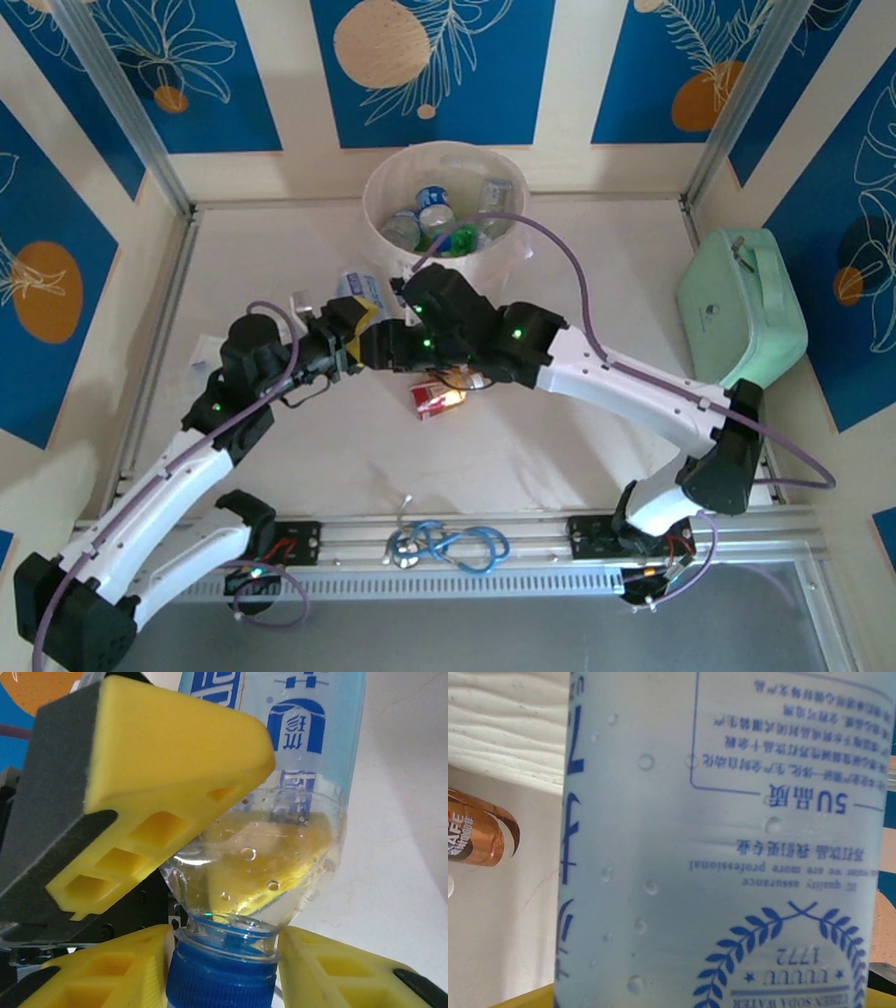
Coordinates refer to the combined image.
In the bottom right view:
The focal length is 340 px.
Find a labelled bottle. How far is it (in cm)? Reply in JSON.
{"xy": [723, 875], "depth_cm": 5.5}
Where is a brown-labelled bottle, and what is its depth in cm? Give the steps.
Location: (460, 835)
Opposite edges: (461, 861), (472, 797)
Size in the image = √((472 − 461)² + (861 − 797)²) = 65 px
Actual size ≈ 5.4 cm
Distance from the camera = focal length × actual size / size in the image = 340 × 5.4 / 65 = 28.2 cm
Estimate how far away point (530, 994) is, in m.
0.079
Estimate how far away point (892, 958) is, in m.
0.757
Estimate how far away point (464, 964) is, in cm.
36.3
